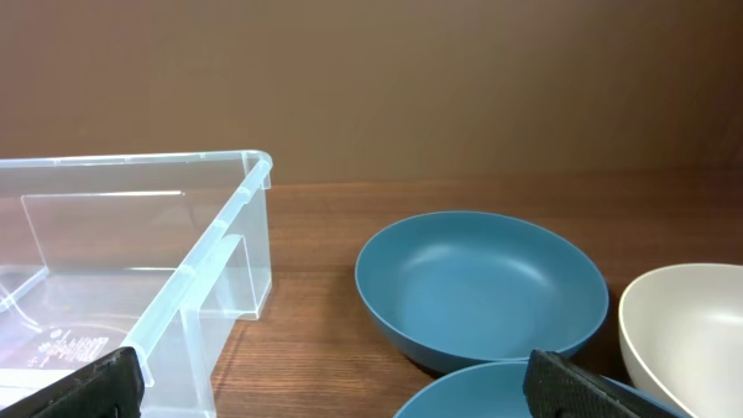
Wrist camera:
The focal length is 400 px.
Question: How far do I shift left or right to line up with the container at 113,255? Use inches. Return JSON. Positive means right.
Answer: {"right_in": -10.2}

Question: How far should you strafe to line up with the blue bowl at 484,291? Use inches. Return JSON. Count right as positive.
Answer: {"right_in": 5.2}

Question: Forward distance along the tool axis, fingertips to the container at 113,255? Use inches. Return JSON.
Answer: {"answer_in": 12.4}

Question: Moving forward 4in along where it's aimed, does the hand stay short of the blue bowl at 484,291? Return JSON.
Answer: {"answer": true}

